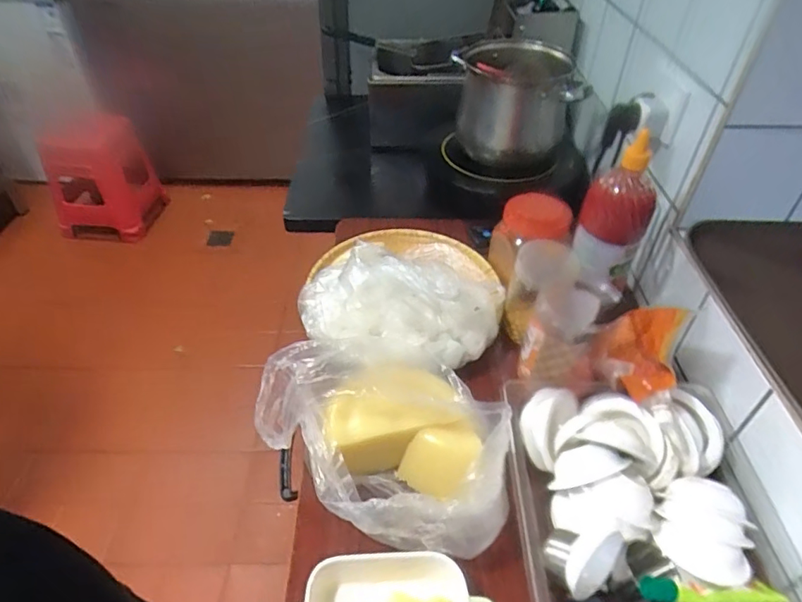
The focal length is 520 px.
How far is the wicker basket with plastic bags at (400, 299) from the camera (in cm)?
76.0
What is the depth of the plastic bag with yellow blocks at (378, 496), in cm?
59.1
